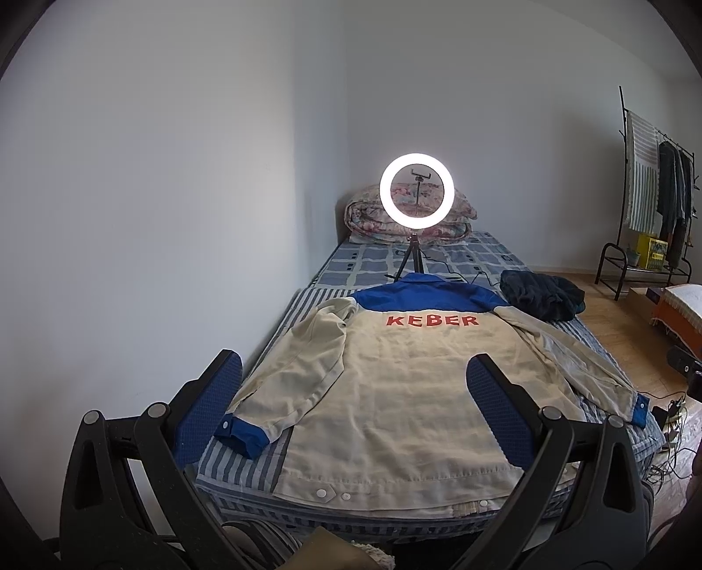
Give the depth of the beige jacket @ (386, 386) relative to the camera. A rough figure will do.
It's 50 cm away.
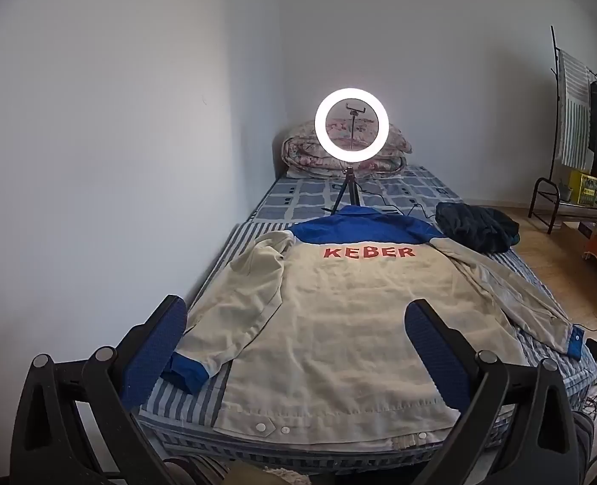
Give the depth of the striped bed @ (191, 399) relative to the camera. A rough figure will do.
It's 34 cm away.
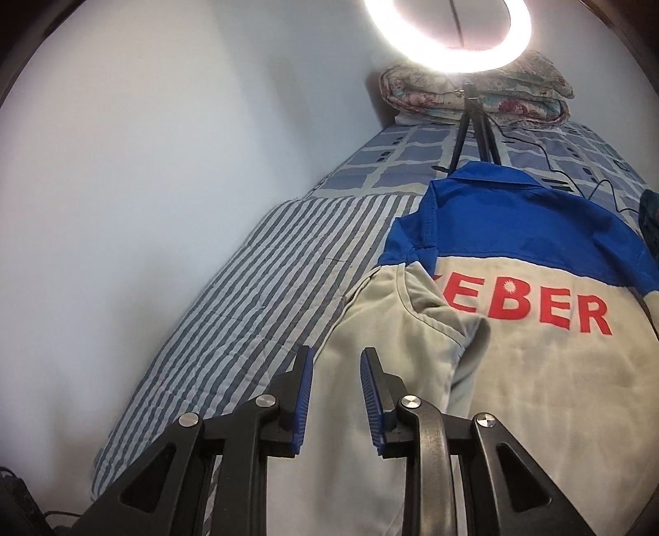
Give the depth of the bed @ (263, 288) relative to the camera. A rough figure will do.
It's 34 cm away.
